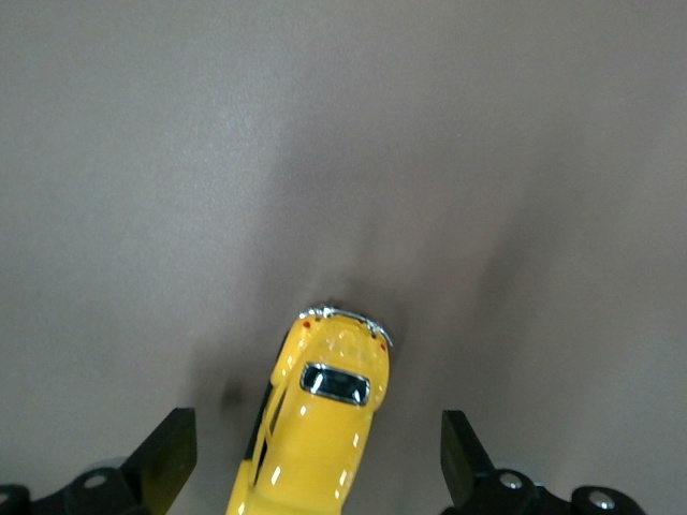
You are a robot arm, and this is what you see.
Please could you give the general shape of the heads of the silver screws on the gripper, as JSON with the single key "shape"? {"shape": "round"}
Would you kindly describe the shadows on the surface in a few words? Soft, blurry and diffuse.
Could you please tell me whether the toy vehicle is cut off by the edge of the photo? Yes, at the bottom edge.
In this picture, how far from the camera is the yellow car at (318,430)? Approx. 133 millimeters
